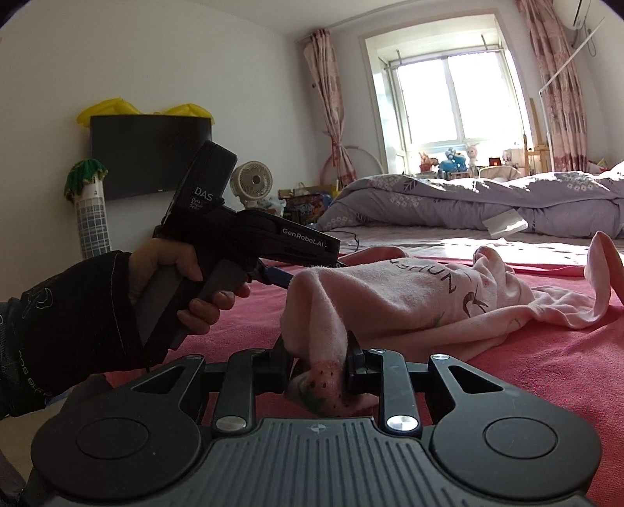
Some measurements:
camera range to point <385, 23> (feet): 7.0
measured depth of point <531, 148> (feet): 5.9
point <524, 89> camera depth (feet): 5.4
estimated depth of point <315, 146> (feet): 9.5
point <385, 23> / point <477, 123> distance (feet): 4.8
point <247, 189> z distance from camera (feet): 5.7
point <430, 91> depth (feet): 8.9
